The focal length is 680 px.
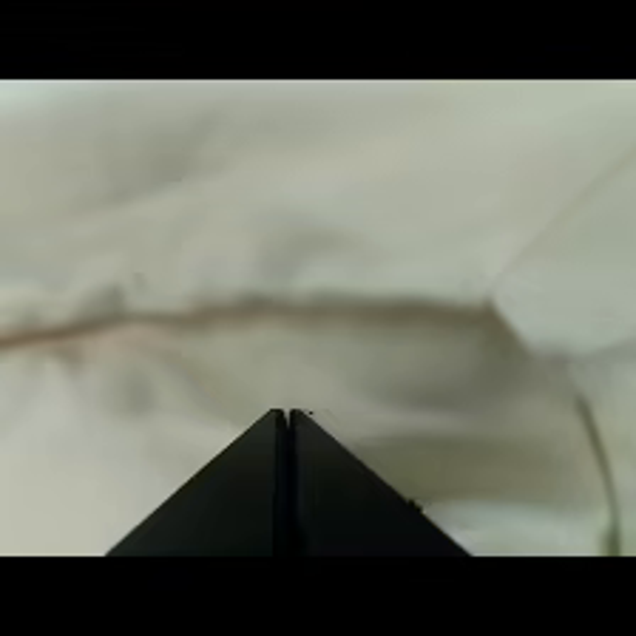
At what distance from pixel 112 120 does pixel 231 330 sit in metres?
0.086

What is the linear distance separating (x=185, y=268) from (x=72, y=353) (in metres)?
0.051

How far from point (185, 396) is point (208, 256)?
0.051 meters

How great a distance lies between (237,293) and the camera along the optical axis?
10.20 inches

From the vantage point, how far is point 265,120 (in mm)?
260

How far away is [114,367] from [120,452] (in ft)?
0.095

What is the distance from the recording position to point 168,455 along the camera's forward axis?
0.795 ft

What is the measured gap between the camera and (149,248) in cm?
23.4

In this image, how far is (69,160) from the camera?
0.695 ft

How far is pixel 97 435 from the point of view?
0.735 feet

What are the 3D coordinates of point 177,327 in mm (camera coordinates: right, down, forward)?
(-42, 0, 243)

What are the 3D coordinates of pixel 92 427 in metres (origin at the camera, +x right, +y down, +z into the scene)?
(-0.067, 0.032, 0.223)

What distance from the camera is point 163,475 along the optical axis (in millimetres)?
241

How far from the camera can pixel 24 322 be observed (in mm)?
206

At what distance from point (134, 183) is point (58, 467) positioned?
0.096 m

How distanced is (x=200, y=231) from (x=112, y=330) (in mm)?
49

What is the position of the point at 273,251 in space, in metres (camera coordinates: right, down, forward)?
(-0.009, -0.031, 0.269)

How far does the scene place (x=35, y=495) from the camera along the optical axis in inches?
8.25
